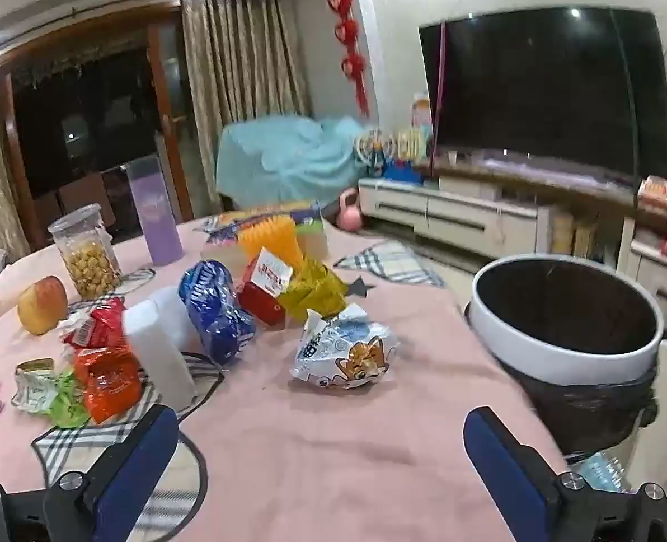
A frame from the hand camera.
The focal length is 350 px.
Tell me the distance from the viewpoint to the point at (x=173, y=151). Give it in metres. about 2.43 m
i need the depth for the point at (x=147, y=108)
Give it in metres. about 2.66 m
Is the point at (x=125, y=66) or is the point at (x=474, y=82) the farther one from the camera? the point at (x=125, y=66)
